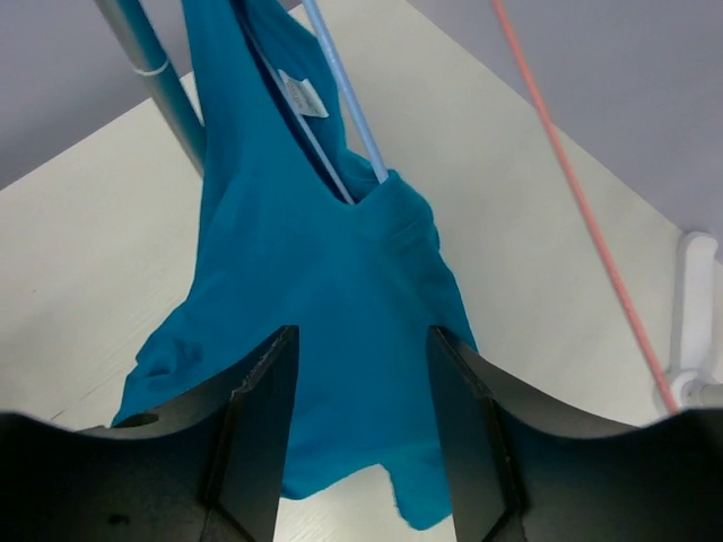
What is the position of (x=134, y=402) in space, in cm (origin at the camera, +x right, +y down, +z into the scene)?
(-21.9, 12.0, 41.5)

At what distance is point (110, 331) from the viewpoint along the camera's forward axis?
477 millimetres

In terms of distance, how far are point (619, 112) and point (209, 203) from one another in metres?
0.442

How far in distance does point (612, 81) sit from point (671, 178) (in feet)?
0.414

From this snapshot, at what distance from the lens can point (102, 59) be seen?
0.536 meters

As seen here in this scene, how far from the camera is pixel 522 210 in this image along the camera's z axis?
1.723 feet

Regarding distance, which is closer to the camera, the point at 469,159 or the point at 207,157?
the point at 207,157

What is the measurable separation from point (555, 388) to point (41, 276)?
579 mm

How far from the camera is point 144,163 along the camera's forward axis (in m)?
0.543

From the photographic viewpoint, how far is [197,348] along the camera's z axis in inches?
16.92

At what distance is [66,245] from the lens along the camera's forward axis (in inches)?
20.01

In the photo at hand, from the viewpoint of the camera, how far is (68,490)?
0.131 feet

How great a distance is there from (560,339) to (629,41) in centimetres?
30.4

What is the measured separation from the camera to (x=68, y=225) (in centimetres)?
51.6

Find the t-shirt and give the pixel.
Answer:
[318,294]

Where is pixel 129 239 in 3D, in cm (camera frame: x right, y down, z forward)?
(-27.5, -4.2, 51.1)

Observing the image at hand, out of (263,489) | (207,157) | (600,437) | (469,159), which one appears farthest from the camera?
(469,159)

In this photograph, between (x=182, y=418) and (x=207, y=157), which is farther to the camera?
(x=207, y=157)
